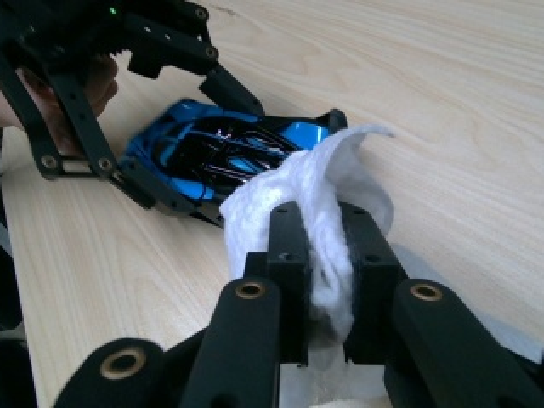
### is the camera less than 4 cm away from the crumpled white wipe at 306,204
No

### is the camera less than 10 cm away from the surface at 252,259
Yes

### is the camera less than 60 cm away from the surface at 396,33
Yes

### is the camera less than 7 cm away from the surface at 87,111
No

